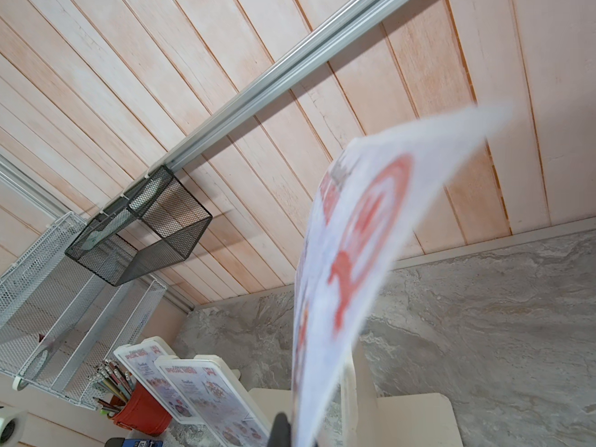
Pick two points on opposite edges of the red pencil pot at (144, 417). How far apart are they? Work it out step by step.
Physical span ~ 10.9 cm
Edge pixels: (127, 403), (163, 431)
Span in pixels = sqrt((163 - 127)**2 + (431 - 403)**2) = 46 px
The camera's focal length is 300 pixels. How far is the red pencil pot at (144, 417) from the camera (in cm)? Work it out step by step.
Depth = focal length * physical span / span in pixels = 300 * 10.9 / 46 = 71.1 cm
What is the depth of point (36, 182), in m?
0.79
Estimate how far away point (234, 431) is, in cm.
48.9
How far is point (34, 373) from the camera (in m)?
0.67
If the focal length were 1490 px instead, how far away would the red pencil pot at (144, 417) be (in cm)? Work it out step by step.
Depth = focal length * physical span / span in pixels = 1490 * 10.9 / 46 = 353.1 cm
